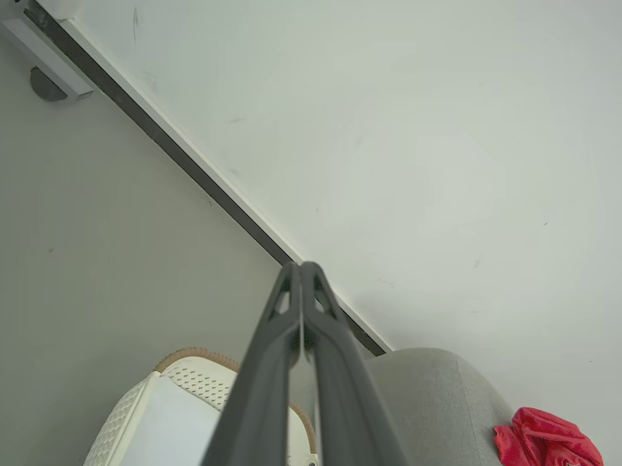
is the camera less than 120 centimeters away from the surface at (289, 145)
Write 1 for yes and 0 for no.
1

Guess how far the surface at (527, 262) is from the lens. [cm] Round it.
79

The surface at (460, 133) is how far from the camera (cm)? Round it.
65

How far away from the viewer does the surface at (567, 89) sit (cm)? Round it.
59

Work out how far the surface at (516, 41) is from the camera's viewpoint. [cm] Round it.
56

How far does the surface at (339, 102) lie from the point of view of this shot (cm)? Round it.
65

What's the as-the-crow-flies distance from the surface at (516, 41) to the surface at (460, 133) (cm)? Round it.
17

